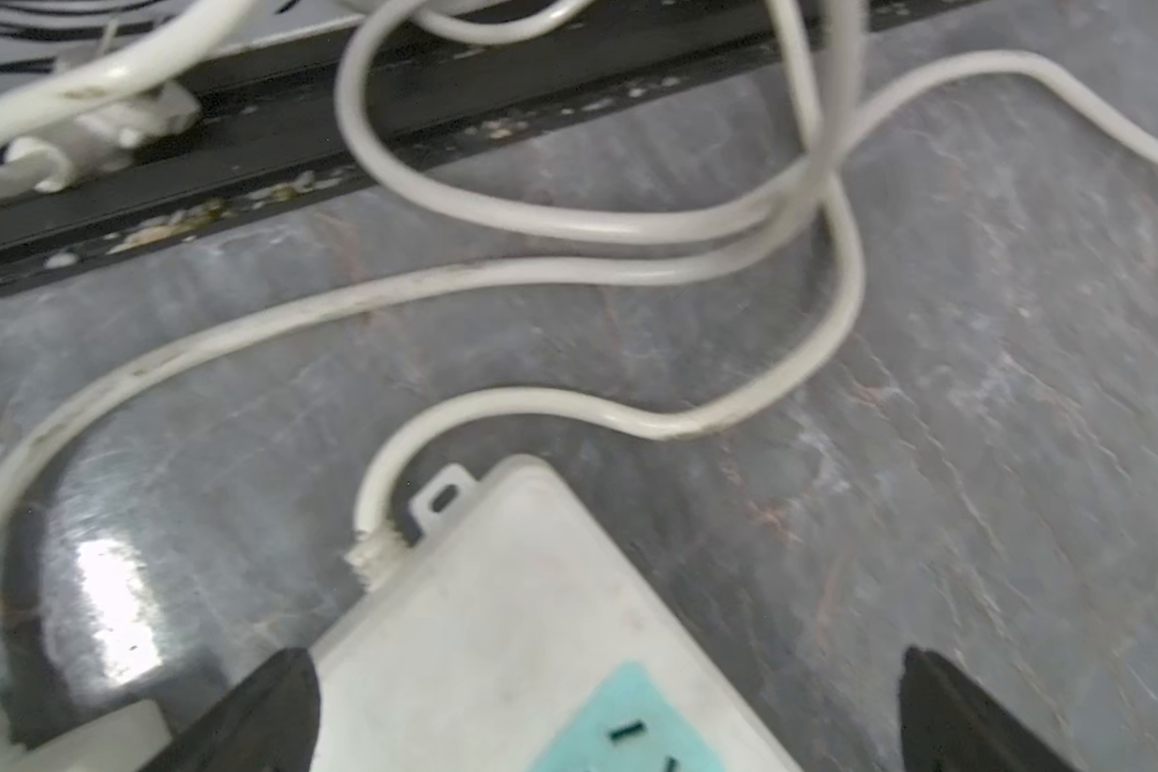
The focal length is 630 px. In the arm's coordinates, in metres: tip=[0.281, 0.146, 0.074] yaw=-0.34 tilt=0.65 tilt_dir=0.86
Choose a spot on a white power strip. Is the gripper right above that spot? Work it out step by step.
White power strip: at (536, 733)
Where the gripper would land: (557, 590)
Error right in the image ~ -0.005 m
Error up in the image ~ -0.027 m
Image right, in the arm's axes = (cos(yaw), sin(yaw)) = (cos(-0.34), sin(-0.34)) = (0.943, -0.333)
Image up, in the arm's axes = (-sin(yaw), cos(yaw)) = (0.333, 0.943)
Move = error right * image right + error up * image up = -0.005 * (0.943, -0.333) + (-0.027) * (0.333, 0.943) = (-0.014, -0.024) m
Goal = tip + move = (0.281, 0.146) + (-0.014, -0.024) = (0.267, 0.122) m
Distance to move = sqrt((-0.014)**2 + (-0.024)**2) = 0.028 m
Lined up (within 0.02 m)? 0.028 >= 0.02, so no
